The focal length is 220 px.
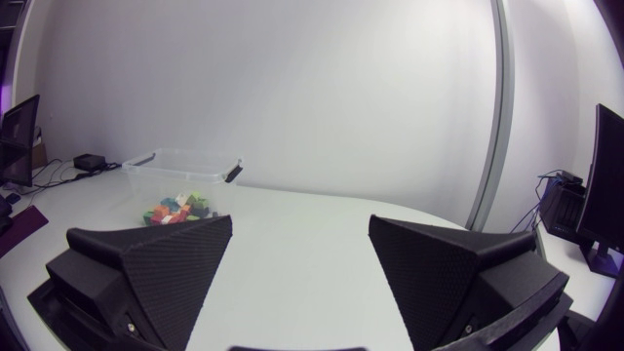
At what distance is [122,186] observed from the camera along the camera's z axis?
26.18 inches

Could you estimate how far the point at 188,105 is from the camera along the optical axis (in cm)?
76.8

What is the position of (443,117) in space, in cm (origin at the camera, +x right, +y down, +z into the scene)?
(52.6, -17.6, 70.3)

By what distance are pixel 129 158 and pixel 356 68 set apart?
1104 millimetres

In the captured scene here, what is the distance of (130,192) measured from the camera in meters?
0.64

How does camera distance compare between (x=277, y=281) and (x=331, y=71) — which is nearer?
(x=277, y=281)

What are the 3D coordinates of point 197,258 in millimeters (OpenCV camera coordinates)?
(-38, 34, 69)

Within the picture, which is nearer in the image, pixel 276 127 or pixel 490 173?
pixel 490 173

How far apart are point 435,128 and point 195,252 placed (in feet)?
2.81

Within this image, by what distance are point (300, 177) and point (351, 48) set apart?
1.634 ft

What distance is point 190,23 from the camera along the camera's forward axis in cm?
67.3

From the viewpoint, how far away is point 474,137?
0.71 m

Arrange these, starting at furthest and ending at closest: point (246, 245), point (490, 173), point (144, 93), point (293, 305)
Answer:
point (144, 93) > point (490, 173) > point (246, 245) > point (293, 305)

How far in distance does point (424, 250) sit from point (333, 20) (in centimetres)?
78.9

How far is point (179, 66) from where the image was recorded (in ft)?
2.38

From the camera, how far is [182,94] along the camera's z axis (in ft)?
2.48

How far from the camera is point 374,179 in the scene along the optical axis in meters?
0.79

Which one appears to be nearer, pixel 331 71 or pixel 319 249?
pixel 319 249

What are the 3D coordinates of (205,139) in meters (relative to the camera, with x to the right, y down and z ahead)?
(-0.381, -0.095, 0.801)

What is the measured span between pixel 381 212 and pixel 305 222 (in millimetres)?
266

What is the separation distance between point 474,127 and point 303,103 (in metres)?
0.70

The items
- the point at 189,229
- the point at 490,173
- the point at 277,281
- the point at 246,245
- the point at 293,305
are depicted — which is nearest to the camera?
the point at 189,229

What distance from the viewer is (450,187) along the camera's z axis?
2.533ft
